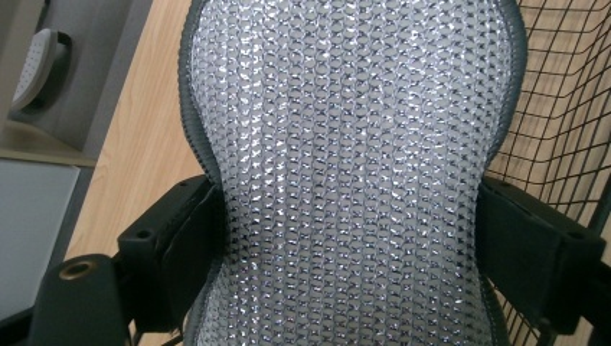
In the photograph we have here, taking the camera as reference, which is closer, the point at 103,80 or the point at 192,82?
the point at 192,82

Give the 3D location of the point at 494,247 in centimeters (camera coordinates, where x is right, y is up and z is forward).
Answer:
(4.9, -1.9, 8.1)

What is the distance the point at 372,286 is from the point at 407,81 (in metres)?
0.057

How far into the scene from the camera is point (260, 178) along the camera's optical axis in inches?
3.43

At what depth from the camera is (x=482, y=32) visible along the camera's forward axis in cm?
8.3

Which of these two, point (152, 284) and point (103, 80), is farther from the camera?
point (103, 80)

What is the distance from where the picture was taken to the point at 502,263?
79 mm

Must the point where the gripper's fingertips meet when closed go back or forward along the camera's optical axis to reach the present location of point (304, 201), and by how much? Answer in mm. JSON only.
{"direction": "back", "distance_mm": 26}

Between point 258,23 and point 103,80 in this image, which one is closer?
point 258,23

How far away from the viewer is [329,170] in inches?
3.41

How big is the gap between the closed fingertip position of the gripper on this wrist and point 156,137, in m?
0.266

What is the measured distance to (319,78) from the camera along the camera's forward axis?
84 mm

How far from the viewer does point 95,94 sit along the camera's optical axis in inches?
53.25

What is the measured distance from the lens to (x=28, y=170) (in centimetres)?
108.6

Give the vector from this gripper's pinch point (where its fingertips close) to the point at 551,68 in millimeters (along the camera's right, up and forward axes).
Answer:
(136, 70, 71)

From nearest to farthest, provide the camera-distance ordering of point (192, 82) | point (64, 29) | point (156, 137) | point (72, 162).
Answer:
point (192, 82) → point (156, 137) → point (72, 162) → point (64, 29)

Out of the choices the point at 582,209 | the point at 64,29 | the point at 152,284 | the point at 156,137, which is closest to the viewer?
the point at 152,284

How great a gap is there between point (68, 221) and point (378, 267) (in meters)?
1.527

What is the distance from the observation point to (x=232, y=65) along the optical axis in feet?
0.274

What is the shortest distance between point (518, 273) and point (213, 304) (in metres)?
0.081

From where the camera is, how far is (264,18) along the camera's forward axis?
8.2 cm

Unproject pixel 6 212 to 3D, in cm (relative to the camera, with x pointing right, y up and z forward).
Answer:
(-103.5, -13.6, 107.5)

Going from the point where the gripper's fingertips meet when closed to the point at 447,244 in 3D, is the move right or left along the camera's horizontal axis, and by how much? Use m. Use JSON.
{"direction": "right", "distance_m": 0.030}

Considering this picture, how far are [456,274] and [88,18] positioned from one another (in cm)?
184.5

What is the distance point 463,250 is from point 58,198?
150.0 centimetres

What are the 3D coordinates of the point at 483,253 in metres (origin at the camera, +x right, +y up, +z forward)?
(0.048, -0.022, 0.084)

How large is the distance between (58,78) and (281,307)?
1876mm
